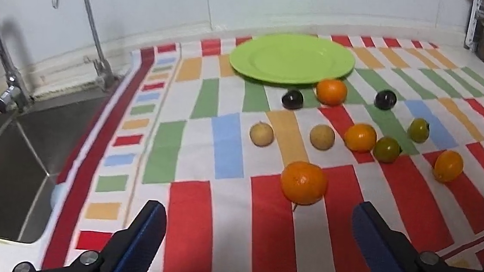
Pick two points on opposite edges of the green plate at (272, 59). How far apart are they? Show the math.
True size ~ 21.8 cm
Edges: (229, 59), (354, 59)
Size in pixels = 354 - 229 = 125 px
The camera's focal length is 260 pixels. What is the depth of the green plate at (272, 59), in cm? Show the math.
Distance = focal length * true size / size in pixels = 260 * 21.8 / 125 = 45.3 cm
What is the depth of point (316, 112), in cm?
33.7
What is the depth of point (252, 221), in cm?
21.5
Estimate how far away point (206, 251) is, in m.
0.193
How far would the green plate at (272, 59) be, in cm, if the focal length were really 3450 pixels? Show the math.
Distance = focal length * true size / size in pixels = 3450 * 21.8 / 125 = 601.7 cm
